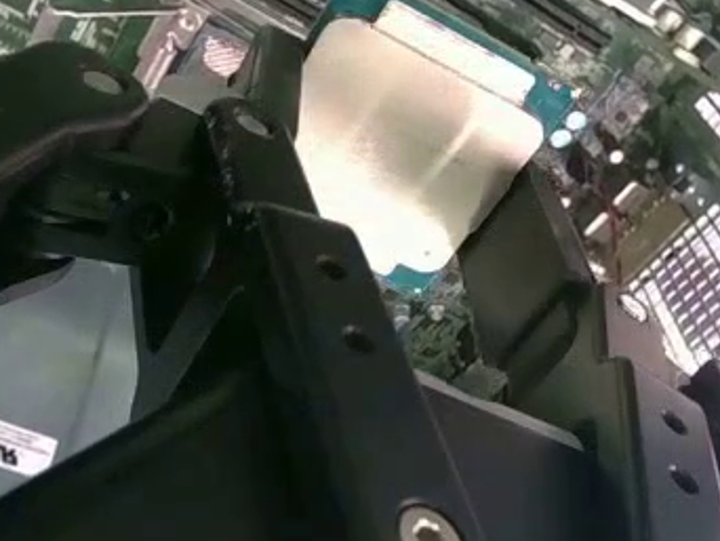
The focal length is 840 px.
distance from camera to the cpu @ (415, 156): 5.6 inches
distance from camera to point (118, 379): 12.6 inches
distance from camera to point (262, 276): 3.3 inches
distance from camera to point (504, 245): 5.7 inches
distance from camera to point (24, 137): 3.4 inches
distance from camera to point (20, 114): 3.5 inches
